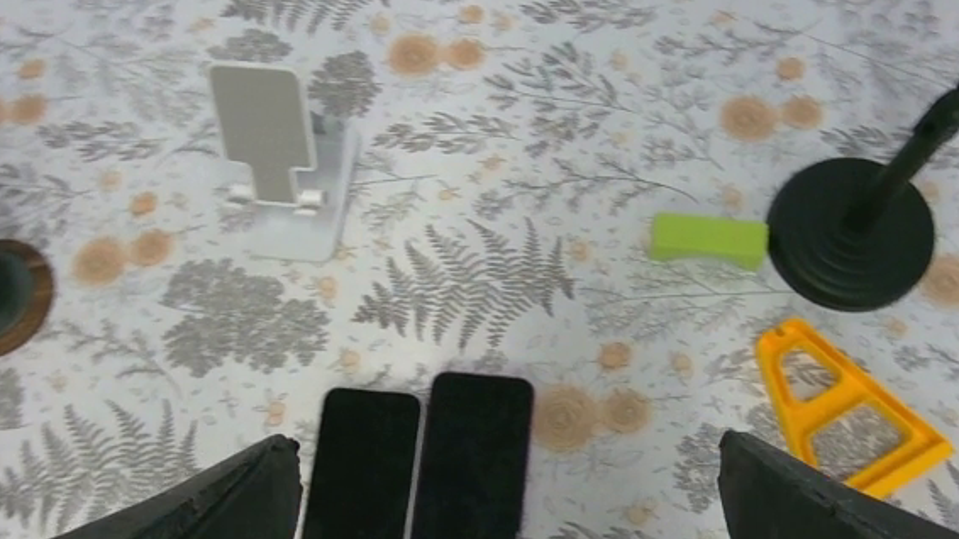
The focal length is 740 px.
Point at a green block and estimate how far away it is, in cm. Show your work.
Pixel: (687, 234)
Edge pixels: (650, 234), (767, 247)
Size in pixels = √((767 - 650)² + (247 - 234)²) = 118 px
True size ≈ 7.8 cm
Depth = focal length · true size / size in pixels = 740 · 7.8 / 118 = 48.9 cm
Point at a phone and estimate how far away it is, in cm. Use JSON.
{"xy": [358, 497], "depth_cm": 47.6}
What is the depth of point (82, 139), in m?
0.578
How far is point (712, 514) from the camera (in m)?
0.466
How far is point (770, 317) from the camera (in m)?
0.499
